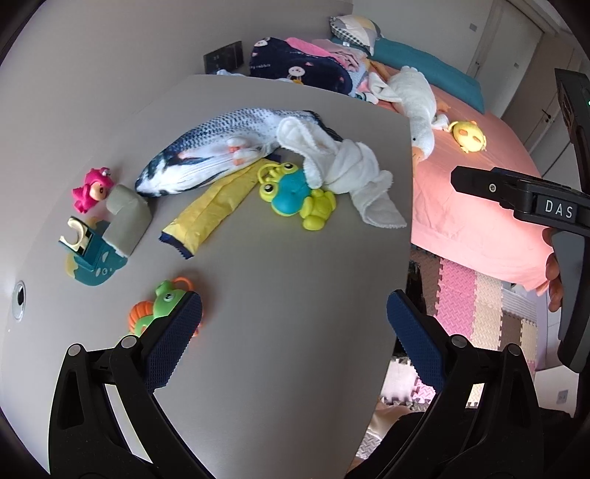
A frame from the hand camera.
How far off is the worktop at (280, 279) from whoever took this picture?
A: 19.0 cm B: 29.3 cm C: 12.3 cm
A
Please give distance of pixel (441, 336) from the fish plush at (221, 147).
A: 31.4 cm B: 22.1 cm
B
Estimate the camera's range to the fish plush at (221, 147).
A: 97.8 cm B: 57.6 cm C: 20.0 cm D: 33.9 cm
C
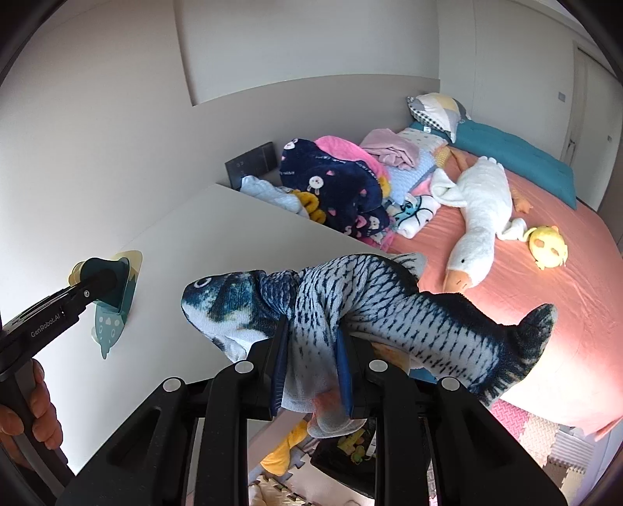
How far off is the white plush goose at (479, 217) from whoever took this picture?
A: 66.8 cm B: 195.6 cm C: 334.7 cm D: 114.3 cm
A
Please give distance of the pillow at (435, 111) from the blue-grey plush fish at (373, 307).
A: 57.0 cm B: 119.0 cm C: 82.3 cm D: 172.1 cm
D
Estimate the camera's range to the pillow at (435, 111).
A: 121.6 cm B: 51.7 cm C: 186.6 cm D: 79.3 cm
A
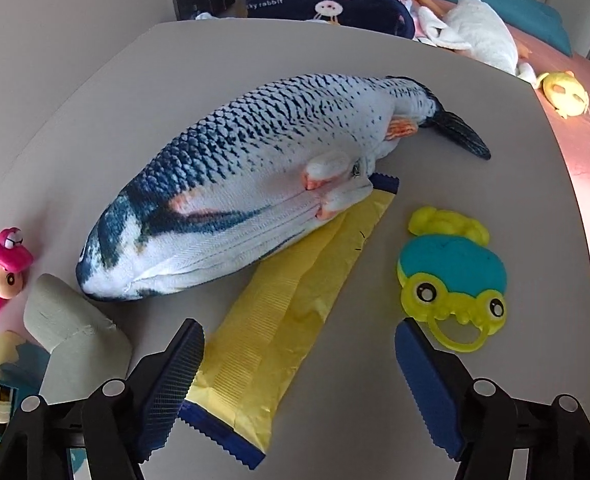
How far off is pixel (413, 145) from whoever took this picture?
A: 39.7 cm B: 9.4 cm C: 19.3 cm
C
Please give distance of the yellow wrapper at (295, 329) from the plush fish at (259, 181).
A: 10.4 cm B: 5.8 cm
B
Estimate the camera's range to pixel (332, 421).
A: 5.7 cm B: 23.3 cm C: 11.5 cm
C
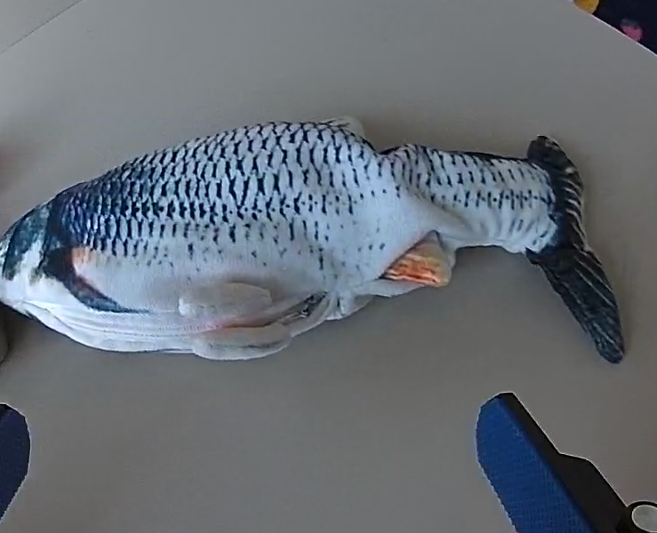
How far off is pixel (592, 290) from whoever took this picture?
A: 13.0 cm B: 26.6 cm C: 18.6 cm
C
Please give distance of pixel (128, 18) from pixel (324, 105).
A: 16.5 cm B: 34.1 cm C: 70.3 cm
A
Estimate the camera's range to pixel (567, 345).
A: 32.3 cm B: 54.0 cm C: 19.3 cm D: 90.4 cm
C
